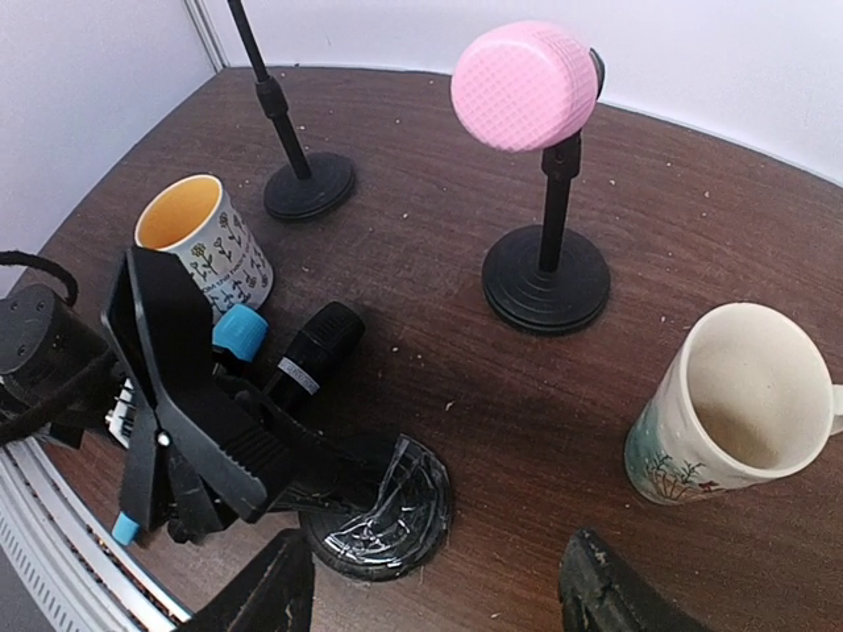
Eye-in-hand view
Suppose you skip the pale mug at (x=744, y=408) except when it is farther from the camera than the pink microphone. Do you skip the pale mug?
no
Would the NumPy slice img[:, :img.shape[1] // 2] include the pale mug?
no
If an outpainting tool extended the scene outward past the pale mug, away from the pink microphone, which border would grow, left or right?
right
If you set aside whichever of the pale mug and the pink microphone is farther from the camera, is the pale mug what remains?
no
